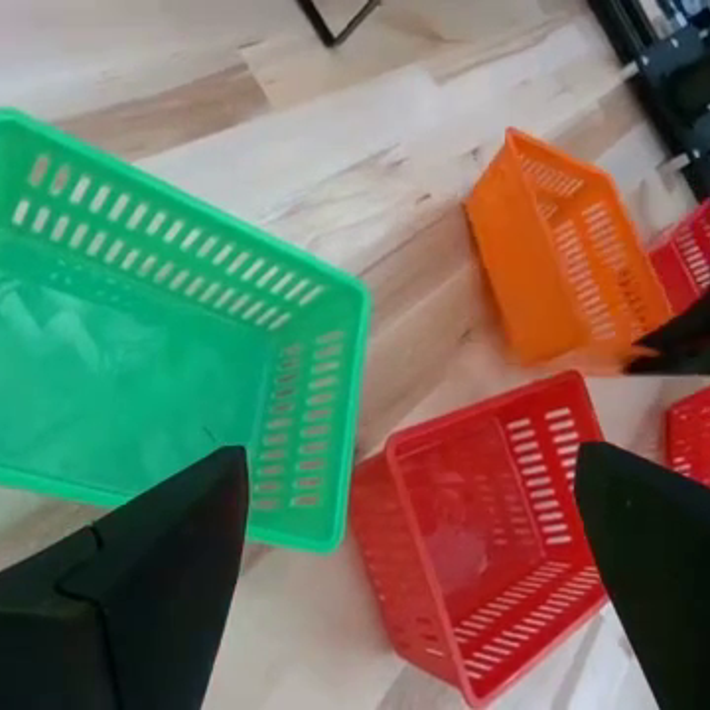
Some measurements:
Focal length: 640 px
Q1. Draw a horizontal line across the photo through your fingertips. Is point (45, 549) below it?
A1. Yes.

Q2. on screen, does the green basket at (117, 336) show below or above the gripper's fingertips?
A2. Above.

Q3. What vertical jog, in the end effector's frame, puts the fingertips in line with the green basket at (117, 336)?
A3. 2.4 cm down.

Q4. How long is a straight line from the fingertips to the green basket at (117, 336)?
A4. 18.8 cm.

